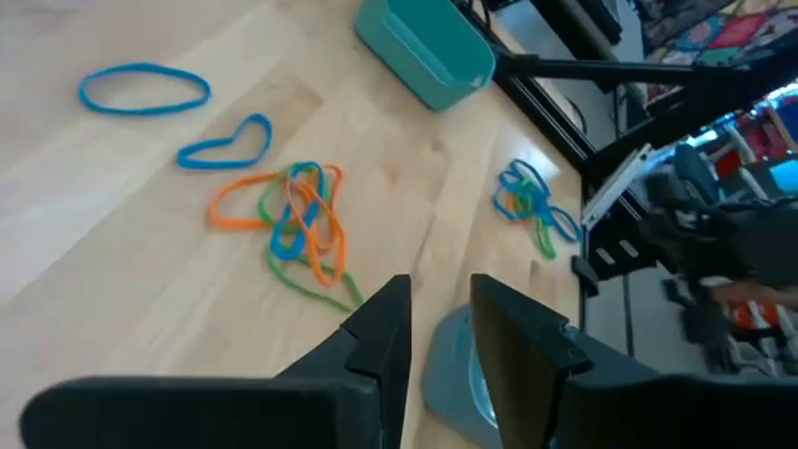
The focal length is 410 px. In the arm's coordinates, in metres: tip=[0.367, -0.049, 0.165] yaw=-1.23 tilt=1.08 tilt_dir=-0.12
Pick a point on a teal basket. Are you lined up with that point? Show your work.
Teal basket: at (419, 35)
Where the gripper would land, going straight down: (225, 392)
Gap right in the picture ≈ 0.122 m
Gap up in the picture ≈ 0.411 m
Picture right, in the arm's axes = (cos(yaw), sin(yaw)) = (cos(-1.23), sin(-1.23)) = (0.334, -0.942)
Picture up, in the arm's axes = (-sin(yaw), cos(yaw)) = (0.942, 0.334)
Move = gap right · picture right + gap up · picture up = 0.122 · (0.334, -0.942) + 0.411 · (0.942, 0.334) = (0.428, 0.022) m
Target = tip + move = (0.367, -0.049) + (0.428, 0.022) = (0.795, -0.027) m
Length of the move = √(0.428² + 0.022²) = 0.429 m
Lined up (within 0.02 m)? 0.429 ≥ 0.02, so no
